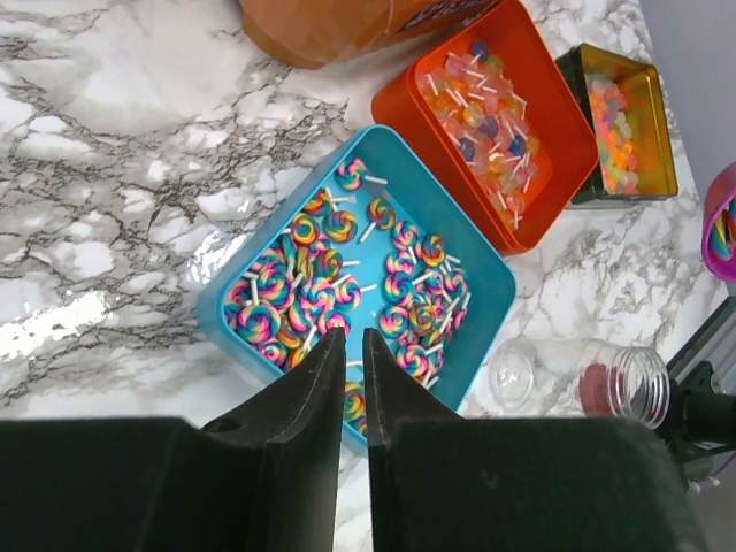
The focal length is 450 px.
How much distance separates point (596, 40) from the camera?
60.0 centimetres

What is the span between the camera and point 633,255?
23.09 inches

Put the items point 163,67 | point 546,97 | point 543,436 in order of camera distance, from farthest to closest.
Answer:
point 546,97, point 163,67, point 543,436

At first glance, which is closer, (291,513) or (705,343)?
(291,513)

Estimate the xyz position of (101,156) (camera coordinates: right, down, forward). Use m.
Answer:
(-0.165, -0.076, 0.273)

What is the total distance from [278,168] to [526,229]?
0.24 m

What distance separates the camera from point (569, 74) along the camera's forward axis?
1.566ft

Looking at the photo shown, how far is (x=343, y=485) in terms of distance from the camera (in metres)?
0.33

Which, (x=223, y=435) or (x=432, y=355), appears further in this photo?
(x=432, y=355)

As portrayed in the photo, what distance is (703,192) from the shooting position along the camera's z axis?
0.73m

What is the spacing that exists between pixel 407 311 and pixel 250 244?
0.456 ft

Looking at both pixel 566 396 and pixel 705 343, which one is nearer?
pixel 566 396

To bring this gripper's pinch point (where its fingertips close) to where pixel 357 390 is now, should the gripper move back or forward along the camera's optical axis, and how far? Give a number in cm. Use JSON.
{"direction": "forward", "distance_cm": 18.2}

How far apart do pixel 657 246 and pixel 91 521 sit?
72.8 centimetres

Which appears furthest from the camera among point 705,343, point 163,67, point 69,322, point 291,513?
point 705,343

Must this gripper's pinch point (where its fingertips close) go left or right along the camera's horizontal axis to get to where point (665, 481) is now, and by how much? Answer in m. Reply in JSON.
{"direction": "right", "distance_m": 0.027}

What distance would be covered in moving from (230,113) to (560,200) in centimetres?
31.0

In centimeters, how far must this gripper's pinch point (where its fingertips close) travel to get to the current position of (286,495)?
8.8

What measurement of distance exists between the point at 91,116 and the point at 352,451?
28.4 centimetres

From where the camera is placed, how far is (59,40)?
0.27 meters

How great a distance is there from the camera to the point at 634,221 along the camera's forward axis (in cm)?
59.8

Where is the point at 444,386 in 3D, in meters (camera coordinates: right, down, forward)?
(0.057, 0.083, 0.353)

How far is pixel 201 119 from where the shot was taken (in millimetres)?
308

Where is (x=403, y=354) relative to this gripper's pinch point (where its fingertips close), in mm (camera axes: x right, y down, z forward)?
(32, 39, 208)

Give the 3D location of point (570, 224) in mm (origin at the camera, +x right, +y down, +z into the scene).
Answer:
(232, -66, 520)

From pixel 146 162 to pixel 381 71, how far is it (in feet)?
0.71

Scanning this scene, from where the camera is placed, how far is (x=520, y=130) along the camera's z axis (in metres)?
0.47
